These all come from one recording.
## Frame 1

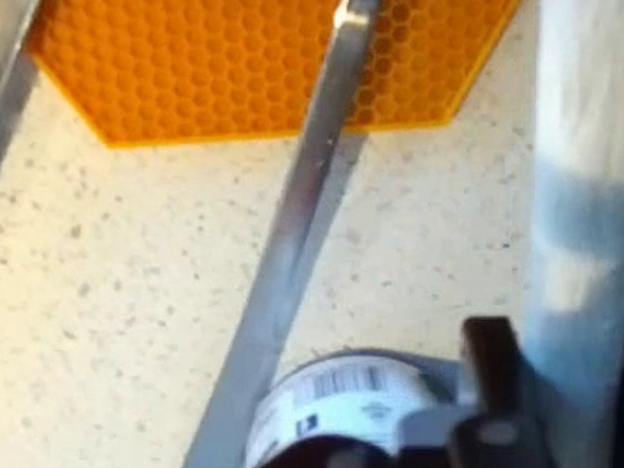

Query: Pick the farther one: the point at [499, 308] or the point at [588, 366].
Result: the point at [499, 308]
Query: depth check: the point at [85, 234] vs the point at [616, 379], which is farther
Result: the point at [85, 234]
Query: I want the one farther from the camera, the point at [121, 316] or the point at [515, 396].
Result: the point at [121, 316]
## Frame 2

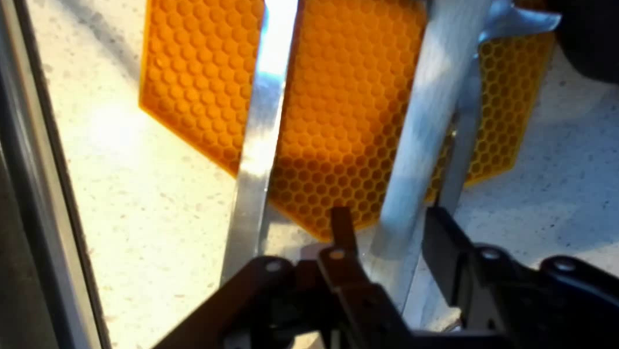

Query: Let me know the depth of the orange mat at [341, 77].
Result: ~17.5 cm
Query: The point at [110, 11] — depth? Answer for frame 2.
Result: ~15.8 cm
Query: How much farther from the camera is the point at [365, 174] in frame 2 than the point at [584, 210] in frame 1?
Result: 5.4 cm
